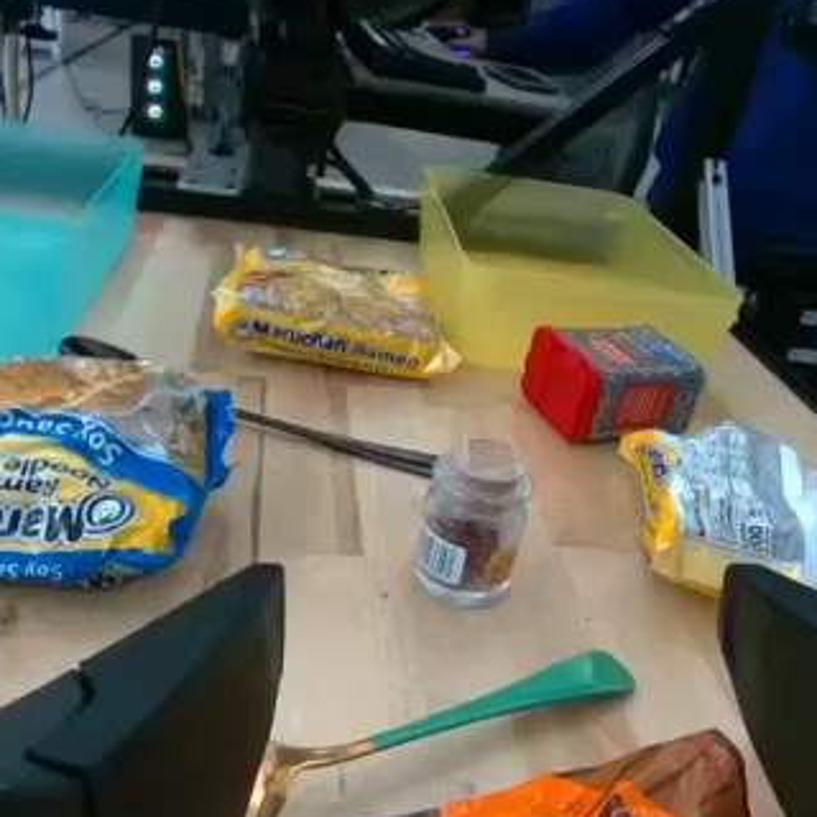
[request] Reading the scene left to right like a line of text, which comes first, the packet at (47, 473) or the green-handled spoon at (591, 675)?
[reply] the packet
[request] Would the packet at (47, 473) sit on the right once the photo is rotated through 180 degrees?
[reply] yes
